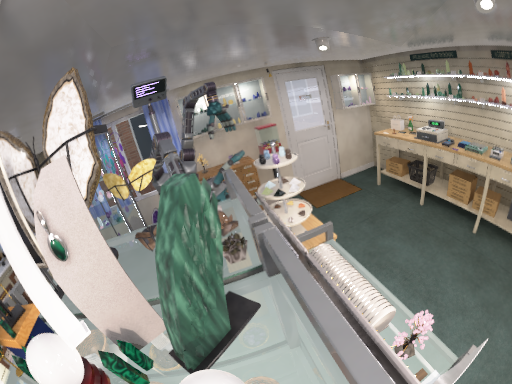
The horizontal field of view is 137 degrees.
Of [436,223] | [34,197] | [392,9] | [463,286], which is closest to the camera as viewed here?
[34,197]

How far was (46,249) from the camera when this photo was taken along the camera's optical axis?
6.82 inches

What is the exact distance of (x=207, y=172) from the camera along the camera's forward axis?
2.786 metres

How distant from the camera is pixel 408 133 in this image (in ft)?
8.014

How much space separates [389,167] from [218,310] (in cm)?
346.4

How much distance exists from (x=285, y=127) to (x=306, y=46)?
141.8cm

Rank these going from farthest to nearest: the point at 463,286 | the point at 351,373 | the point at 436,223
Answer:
the point at 436,223 > the point at 463,286 > the point at 351,373

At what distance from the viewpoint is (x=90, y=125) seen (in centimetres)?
41.6

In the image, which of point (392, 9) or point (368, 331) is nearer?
point (368, 331)

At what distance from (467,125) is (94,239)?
3.364 meters

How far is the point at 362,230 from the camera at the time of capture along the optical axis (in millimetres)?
2291

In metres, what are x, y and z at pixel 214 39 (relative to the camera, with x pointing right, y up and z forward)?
(-0.272, 0.998, 1.136)

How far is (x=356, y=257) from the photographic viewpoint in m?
1.948

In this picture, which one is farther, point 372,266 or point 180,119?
point 180,119

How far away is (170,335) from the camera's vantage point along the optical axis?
0.799 ft

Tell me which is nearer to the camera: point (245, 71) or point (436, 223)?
point (436, 223)

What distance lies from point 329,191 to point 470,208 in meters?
2.213

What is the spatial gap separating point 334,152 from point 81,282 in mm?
3783

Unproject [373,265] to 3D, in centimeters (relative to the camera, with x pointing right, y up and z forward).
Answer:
(114.0, -71.3, 177.7)

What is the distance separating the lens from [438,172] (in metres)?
2.383

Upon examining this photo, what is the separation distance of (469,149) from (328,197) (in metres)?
2.179

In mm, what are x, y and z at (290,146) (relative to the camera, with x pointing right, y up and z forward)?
(538, 709, 3255)

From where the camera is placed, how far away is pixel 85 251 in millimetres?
217
